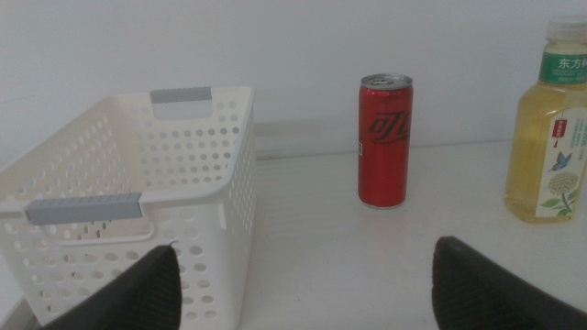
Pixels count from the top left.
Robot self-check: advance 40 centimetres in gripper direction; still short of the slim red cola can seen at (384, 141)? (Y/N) N
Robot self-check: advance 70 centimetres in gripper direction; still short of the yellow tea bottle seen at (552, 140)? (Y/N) N
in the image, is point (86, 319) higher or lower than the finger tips Point (86, 319) is lower in the image.
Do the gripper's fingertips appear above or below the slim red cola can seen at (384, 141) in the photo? In the photo, the gripper's fingertips are below the slim red cola can seen at (384, 141).
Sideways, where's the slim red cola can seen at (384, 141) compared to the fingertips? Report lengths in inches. 4 inches to the right, more or less.
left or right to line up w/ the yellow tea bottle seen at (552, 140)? My answer: right.
